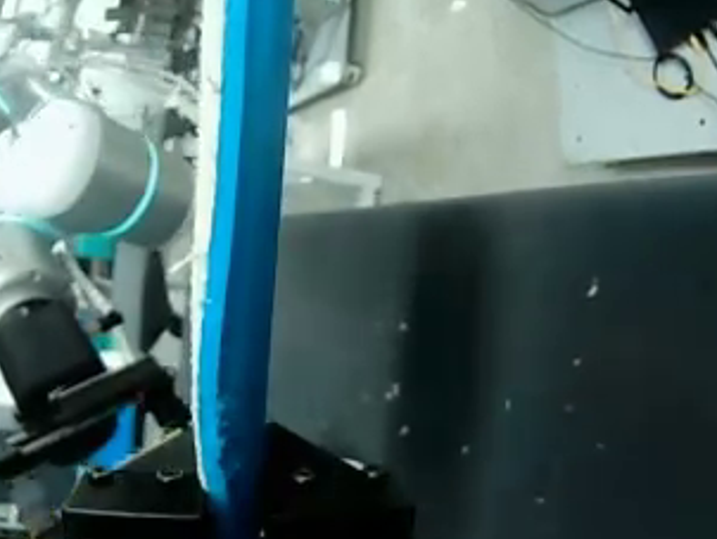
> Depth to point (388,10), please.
~164.4 cm
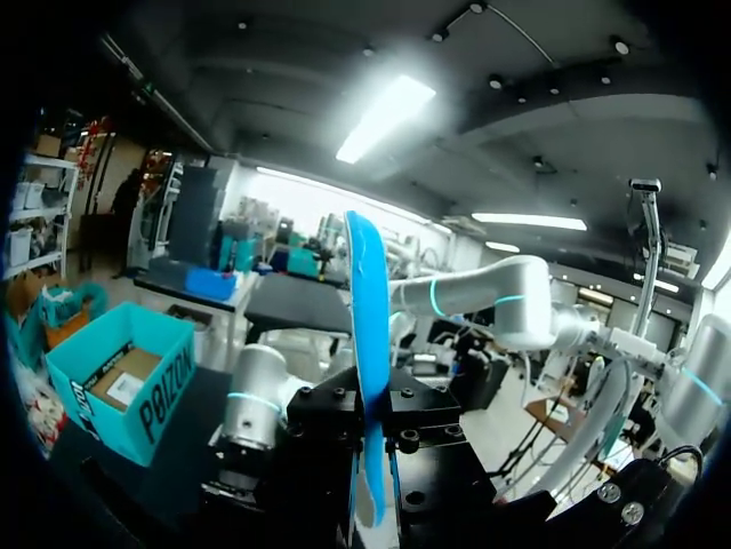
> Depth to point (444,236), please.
~530.9 cm
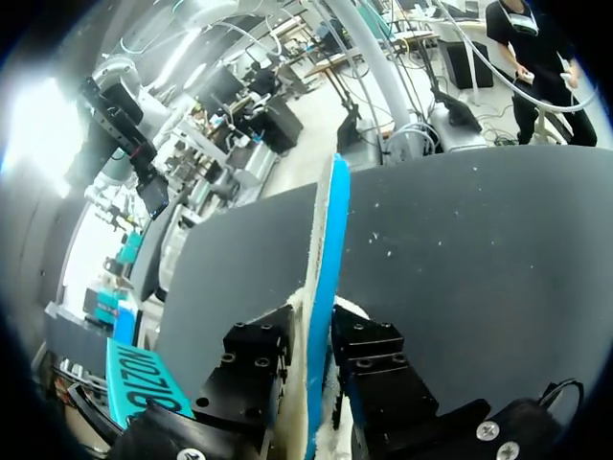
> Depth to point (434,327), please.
~12.7 cm
